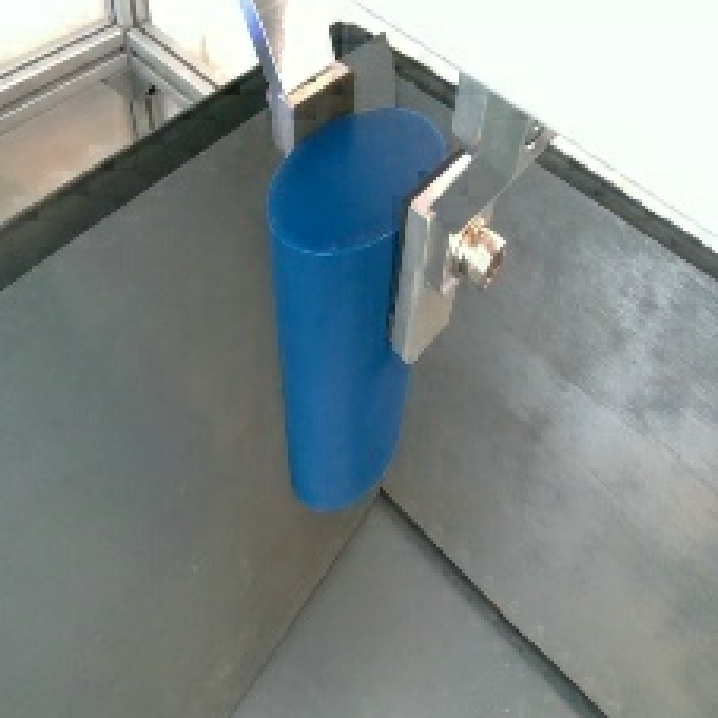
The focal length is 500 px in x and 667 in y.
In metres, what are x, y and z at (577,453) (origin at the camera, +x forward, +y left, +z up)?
(0.317, -0.137, -0.045)

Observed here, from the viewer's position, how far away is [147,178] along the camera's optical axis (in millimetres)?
303

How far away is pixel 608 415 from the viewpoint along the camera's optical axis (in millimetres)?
312

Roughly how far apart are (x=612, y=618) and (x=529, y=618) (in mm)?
47

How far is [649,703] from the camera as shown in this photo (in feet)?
0.978

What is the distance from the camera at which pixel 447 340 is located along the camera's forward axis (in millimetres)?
347

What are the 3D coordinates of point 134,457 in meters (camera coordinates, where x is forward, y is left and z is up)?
(0.242, 0.113, -0.037)

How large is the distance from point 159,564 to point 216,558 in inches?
1.29

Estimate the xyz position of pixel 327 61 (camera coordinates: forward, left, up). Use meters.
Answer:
(0.140, 0.009, 0.063)

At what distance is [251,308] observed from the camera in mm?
288

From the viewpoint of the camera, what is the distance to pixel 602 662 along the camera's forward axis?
307 millimetres

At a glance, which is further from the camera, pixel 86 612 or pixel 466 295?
pixel 466 295

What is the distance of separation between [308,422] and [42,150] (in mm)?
639

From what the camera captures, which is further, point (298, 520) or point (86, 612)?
point (298, 520)

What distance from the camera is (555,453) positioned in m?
0.321

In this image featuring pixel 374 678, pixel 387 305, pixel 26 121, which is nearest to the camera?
pixel 387 305

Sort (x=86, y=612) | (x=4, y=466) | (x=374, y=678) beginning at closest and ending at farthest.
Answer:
1. (x=4, y=466)
2. (x=86, y=612)
3. (x=374, y=678)

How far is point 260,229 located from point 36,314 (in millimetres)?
124

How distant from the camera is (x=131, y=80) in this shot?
0.700m

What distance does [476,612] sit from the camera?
0.336 meters

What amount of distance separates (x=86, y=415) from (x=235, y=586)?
11.2 cm

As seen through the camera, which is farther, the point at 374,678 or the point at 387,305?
the point at 374,678

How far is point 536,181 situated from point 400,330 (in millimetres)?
240
